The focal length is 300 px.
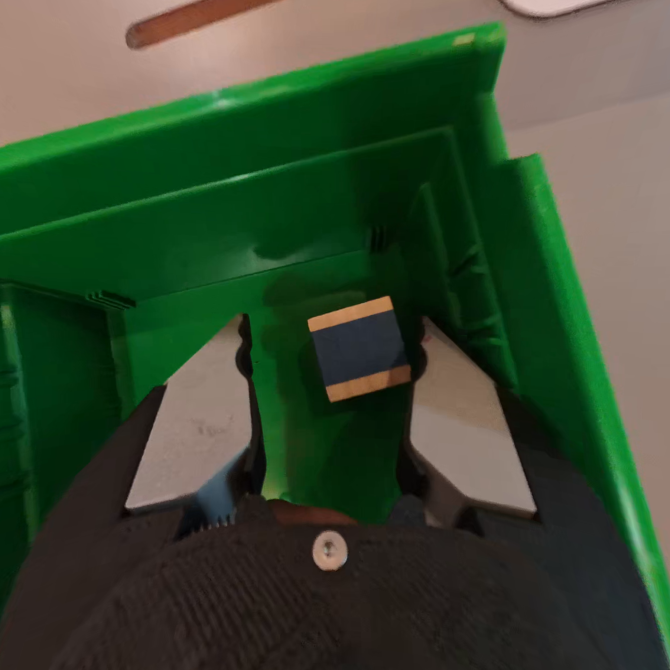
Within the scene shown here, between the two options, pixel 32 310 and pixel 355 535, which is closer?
pixel 355 535

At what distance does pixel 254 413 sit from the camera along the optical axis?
80 millimetres

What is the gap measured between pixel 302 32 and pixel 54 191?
7.41 inches

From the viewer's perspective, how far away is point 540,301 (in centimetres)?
7.6

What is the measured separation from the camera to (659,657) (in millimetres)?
41

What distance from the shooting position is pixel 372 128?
95mm

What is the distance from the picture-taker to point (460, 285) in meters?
0.113

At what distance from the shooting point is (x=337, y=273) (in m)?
0.174

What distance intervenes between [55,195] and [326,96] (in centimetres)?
9.1

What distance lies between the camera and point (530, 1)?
0.178 metres

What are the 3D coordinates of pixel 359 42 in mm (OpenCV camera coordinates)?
(15, -181, 189)

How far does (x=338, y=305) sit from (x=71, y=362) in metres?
0.145

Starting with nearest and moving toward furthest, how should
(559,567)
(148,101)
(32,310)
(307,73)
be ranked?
1. (559,567)
2. (307,73)
3. (32,310)
4. (148,101)

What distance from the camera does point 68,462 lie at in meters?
0.145

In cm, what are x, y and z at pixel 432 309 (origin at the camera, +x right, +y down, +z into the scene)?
(4.6, -1.2, 14.1)

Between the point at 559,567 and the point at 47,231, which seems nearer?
the point at 559,567

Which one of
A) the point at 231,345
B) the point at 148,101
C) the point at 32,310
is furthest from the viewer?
the point at 148,101

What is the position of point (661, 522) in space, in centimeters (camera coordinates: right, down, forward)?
(16.8, 9.7, 15.2)

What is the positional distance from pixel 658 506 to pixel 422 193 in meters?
0.199

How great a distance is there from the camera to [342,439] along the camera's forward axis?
0.166 meters

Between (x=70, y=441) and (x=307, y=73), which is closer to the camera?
(x=307, y=73)

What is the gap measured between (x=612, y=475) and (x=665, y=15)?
0.271m

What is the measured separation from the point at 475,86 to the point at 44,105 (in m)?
0.275
